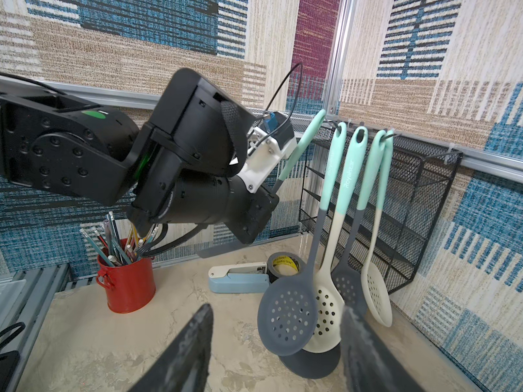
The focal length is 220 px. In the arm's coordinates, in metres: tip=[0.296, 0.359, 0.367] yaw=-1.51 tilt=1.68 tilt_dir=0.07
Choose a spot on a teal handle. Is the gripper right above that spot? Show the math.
Teal handle: at (356, 151)
Spot straight below the gripper: below the picture
Gap right in the picture ≈ 0.090 m
Gap up in the picture ≈ 0.199 m
Picture right, in the arm's axes = (cos(yaw), sin(yaw)) = (cos(-1.51), sin(-1.51)) = (0.061, -0.998)
Picture up, in the arm's axes = (-sin(yaw), cos(yaw)) = (0.998, 0.061)
Move = gap right · picture right + gap up · picture up = 0.090 · (0.061, -0.998) + 0.199 · (0.998, 0.061) = (0.204, -0.078) m
New position = tip + move = (0.296, 0.359) + (0.204, -0.078) = (0.500, 0.281) m
Distance to move = √(0.204² + (-0.078)²) = 0.218 m
Lined up (within 0.02 m)? 0.218 ≥ 0.02, so no
